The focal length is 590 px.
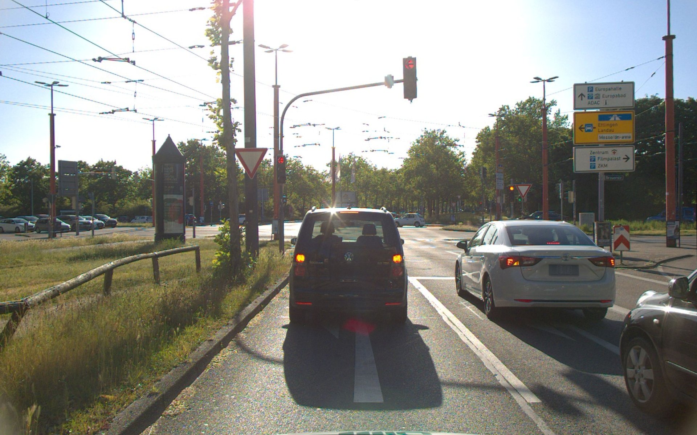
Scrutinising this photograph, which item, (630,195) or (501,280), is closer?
(501,280)

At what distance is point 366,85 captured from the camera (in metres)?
17.5

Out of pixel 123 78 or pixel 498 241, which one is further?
pixel 123 78

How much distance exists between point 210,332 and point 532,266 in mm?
4427

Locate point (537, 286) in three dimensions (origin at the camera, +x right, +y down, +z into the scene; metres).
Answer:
(2.54, 0.96, 8.11)

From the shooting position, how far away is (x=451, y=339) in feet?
24.7

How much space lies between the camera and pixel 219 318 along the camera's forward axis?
7802 mm

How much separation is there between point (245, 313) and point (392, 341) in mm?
2371

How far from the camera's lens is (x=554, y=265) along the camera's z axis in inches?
322

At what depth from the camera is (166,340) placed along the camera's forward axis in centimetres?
623

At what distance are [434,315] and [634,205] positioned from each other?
69003 mm

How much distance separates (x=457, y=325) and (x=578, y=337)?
1.62 m

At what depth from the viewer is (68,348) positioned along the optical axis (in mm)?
5122

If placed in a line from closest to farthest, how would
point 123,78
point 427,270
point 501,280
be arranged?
1. point 501,280
2. point 427,270
3. point 123,78

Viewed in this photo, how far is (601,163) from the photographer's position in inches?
880

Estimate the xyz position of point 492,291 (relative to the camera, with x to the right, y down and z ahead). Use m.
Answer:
(2.16, 1.16, 9.13)

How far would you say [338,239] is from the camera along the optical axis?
983 centimetres

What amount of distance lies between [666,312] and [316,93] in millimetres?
14314

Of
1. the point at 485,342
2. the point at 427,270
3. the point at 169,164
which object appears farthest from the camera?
the point at 169,164

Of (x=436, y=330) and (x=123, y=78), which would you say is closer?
(x=436, y=330)

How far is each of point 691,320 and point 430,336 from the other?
3.61 meters

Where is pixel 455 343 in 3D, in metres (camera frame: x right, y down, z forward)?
(1.23, 1.51, 7.13)

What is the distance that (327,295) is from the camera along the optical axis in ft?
25.9
